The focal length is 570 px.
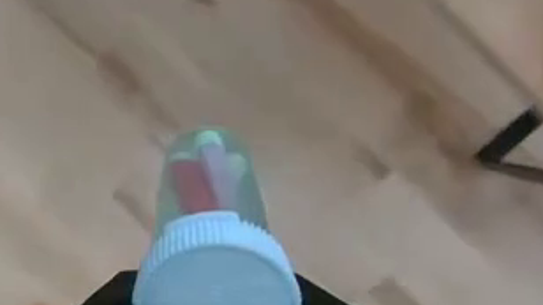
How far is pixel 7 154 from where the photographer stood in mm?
355

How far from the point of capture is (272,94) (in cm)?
35.4

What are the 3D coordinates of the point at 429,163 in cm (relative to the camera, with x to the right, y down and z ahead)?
(8.9, 0.7, 35.6)

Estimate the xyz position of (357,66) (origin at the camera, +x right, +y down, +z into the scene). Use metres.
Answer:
(0.047, -0.049, 0.353)

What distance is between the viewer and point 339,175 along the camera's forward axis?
35.6 cm

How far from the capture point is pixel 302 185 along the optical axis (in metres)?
0.36

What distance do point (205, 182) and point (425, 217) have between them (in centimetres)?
26.8

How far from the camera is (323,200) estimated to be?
357 millimetres

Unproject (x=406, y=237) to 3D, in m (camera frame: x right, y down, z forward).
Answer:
(0.078, 0.051, 0.358)

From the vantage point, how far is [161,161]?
0.35m

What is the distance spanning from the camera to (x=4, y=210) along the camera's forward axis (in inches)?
14.07

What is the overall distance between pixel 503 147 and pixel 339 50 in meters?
0.11

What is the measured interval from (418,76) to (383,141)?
41 millimetres

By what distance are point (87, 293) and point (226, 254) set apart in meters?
0.31

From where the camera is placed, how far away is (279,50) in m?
0.35

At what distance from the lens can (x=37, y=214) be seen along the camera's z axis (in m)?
0.36

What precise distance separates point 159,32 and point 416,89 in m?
0.15

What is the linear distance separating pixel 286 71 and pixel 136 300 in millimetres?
279
